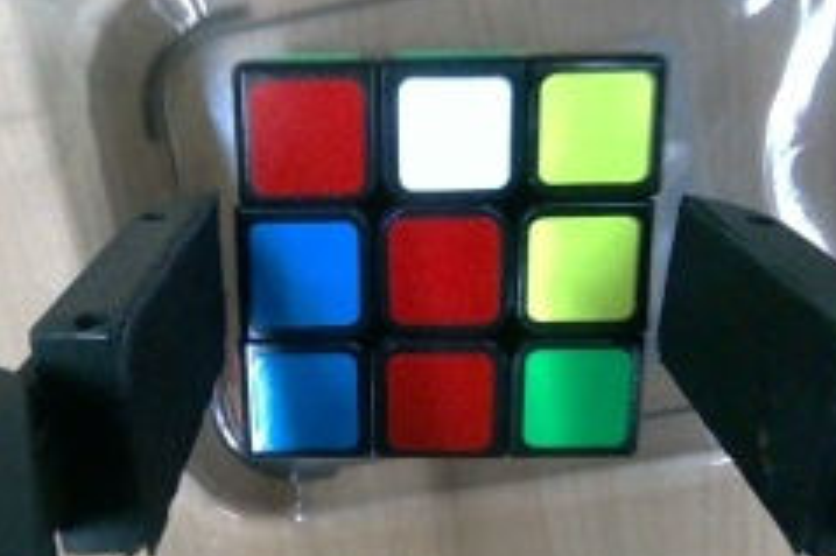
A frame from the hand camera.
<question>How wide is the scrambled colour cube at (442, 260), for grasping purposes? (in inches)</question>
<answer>Approximately 1.8 inches.</answer>
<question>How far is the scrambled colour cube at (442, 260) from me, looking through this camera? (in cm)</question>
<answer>Approximately 8.6 centimeters.</answer>
